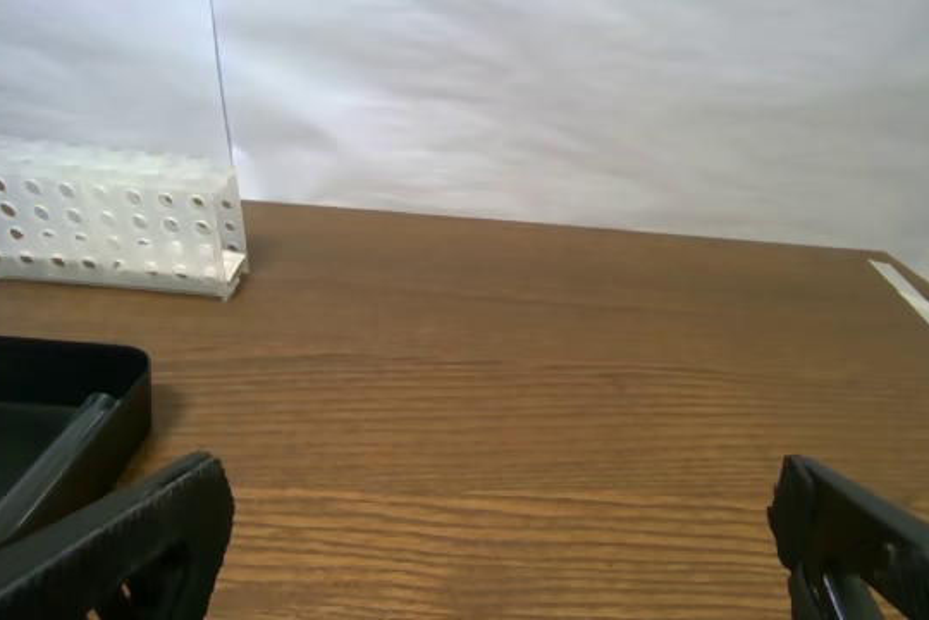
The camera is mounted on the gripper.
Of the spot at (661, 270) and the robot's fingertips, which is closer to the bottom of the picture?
The robot's fingertips.
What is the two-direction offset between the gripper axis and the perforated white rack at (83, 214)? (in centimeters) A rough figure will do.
Left 31cm / down 5cm.
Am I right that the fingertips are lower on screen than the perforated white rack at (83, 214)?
Yes.
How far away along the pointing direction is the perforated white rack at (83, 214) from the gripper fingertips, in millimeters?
315mm.
